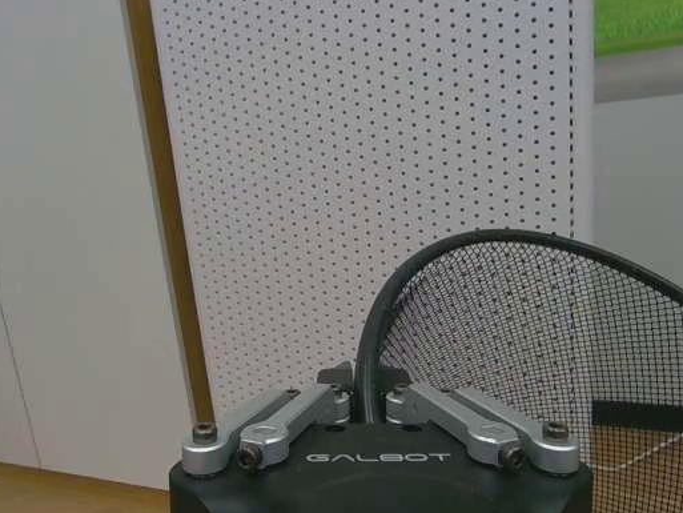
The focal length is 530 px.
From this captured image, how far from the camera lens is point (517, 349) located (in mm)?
646

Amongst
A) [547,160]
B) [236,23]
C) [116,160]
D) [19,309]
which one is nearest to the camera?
[547,160]

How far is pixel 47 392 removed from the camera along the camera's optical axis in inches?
39.63

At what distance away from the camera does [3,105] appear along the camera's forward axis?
0.881 metres

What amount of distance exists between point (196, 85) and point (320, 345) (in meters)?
0.398

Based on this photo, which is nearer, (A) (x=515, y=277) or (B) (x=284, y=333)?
(A) (x=515, y=277)

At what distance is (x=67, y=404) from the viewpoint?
3.267 feet

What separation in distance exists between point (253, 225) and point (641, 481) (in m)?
0.858

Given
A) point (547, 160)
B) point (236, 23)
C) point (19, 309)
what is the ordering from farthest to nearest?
point (19, 309), point (236, 23), point (547, 160)

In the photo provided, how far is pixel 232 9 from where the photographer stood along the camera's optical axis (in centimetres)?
67.3

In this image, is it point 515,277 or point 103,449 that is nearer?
point 515,277

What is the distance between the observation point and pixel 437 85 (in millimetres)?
610

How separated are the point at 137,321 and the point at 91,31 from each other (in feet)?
1.529

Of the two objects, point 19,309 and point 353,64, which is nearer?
point 353,64

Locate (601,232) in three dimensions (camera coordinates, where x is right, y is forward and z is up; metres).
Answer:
(0.530, 1.074, 0.049)

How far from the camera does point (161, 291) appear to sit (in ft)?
2.814

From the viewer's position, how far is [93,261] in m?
0.893

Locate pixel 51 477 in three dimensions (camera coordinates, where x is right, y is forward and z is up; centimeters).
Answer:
(-62.6, 111.7, -47.7)

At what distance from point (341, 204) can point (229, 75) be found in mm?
228

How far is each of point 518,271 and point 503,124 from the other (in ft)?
0.561

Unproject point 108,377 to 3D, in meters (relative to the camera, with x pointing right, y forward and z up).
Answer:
(-0.421, 0.942, -0.219)

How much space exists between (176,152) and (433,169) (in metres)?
0.373

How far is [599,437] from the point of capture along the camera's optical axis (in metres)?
1.115
